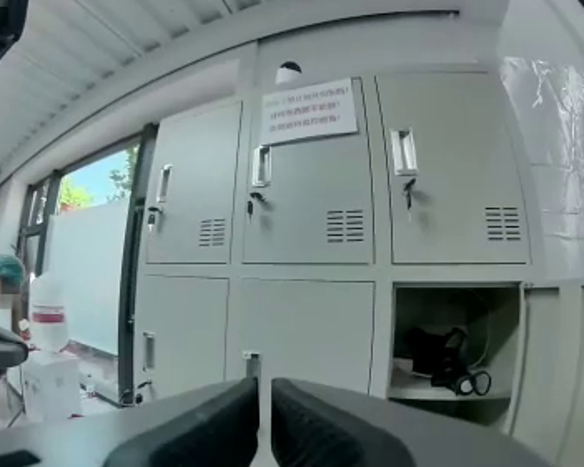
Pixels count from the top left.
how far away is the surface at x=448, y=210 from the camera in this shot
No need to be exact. 434 millimetres
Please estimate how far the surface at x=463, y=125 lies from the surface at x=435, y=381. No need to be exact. 520 millimetres
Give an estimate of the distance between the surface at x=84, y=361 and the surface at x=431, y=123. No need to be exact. 2763 millimetres
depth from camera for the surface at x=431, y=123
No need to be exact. 474 millimetres
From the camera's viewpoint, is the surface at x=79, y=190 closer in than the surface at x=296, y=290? no
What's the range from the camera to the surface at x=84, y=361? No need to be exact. 1619 millimetres
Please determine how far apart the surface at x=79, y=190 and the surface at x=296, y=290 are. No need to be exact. 2769 millimetres
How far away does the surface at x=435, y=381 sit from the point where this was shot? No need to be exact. 435 millimetres
